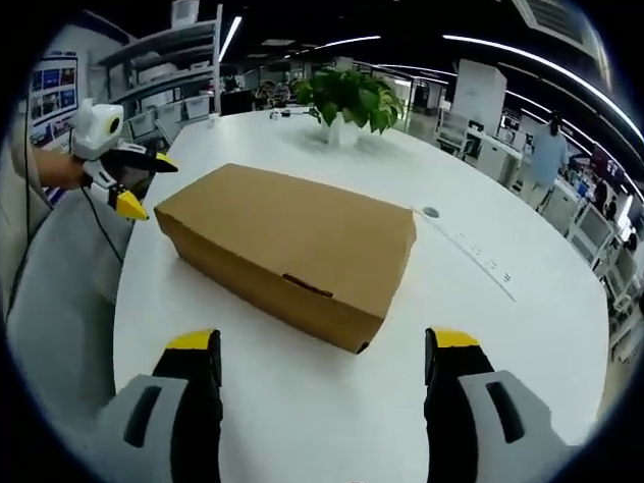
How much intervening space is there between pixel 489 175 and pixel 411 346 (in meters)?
3.042

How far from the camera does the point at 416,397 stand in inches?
6.27

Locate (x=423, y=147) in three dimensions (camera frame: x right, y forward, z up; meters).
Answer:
(0.461, 0.833, 0.427)

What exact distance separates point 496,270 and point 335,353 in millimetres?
321

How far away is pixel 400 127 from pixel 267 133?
4.497 m

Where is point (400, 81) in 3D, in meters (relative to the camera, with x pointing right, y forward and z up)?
(2.220, 4.484, 4.491)

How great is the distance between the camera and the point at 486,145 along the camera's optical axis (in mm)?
2011

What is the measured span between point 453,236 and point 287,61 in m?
6.988

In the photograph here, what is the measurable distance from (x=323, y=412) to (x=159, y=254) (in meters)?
0.331

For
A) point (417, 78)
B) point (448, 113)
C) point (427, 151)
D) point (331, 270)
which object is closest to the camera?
point (331, 270)

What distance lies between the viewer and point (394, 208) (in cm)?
24.0

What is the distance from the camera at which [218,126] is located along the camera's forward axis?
1027mm

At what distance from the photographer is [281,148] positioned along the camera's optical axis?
26.16 inches

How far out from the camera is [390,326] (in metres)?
0.225

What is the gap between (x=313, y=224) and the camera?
207 millimetres

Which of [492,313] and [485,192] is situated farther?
[485,192]

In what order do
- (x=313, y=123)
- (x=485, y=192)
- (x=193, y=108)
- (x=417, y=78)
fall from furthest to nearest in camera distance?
(x=417, y=78)
(x=193, y=108)
(x=313, y=123)
(x=485, y=192)

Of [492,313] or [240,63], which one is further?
[240,63]

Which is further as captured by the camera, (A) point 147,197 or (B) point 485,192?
(B) point 485,192

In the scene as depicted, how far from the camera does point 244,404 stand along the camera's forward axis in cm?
15.1

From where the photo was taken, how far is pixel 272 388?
0.167 m

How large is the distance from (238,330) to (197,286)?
91 mm

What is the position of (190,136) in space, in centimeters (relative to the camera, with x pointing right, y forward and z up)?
(-73.1, 92.0, 58.0)
